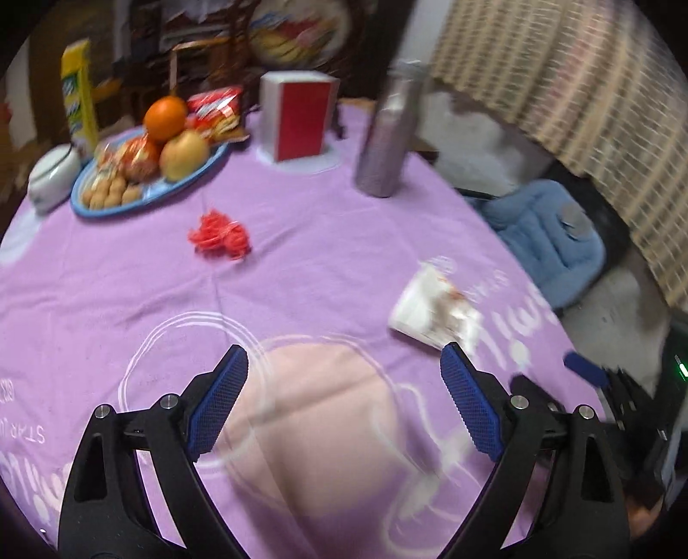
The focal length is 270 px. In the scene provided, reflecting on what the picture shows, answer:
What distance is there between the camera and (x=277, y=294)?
0.255 meters

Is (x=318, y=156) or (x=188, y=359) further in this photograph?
(x=318, y=156)

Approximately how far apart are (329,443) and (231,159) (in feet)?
1.410

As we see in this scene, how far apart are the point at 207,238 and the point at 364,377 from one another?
20.5 centimetres

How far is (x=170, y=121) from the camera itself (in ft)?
0.899

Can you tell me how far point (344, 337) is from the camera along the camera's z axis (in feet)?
0.790

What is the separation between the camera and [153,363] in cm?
18.3

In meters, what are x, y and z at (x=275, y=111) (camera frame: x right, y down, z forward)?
(-0.102, -0.244, 0.330)

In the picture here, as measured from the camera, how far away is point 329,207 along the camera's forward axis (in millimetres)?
352

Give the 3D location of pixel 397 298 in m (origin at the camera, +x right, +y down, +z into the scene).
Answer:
(0.056, 0.024, 0.280)

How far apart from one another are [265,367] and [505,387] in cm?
24.9

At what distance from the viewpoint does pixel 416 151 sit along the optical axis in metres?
1.194

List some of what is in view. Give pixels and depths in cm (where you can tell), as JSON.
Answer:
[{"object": "small red crumpled scrap", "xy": [219, 234], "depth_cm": 24.7}, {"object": "blue fruit plate", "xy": [150, 194]}]

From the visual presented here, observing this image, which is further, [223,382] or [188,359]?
[188,359]

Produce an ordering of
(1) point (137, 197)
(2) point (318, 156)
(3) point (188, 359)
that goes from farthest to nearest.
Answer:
1. (2) point (318, 156)
2. (1) point (137, 197)
3. (3) point (188, 359)

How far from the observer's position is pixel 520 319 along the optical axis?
29.1 cm

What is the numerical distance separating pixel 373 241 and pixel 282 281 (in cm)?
12.6

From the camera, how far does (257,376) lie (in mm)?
202
